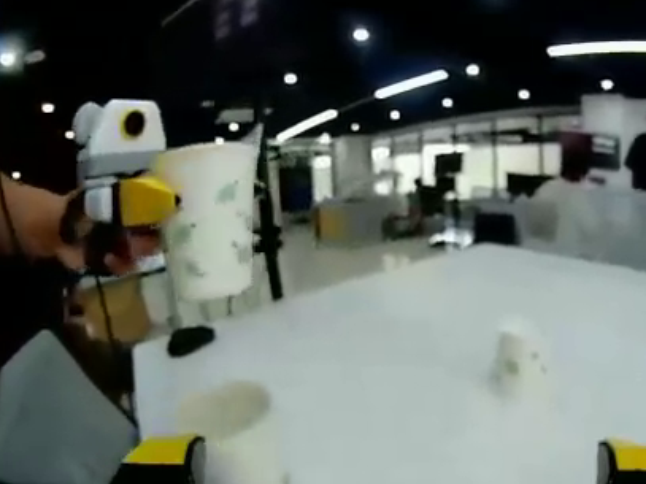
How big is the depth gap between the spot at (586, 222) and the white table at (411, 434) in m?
0.59 meters
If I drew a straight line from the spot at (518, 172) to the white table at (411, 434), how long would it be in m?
6.00 meters
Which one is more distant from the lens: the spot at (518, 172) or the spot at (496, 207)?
The spot at (518, 172)
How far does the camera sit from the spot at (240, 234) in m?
0.19 meters
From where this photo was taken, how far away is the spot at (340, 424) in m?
0.32 meters
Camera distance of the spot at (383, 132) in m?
6.00 meters
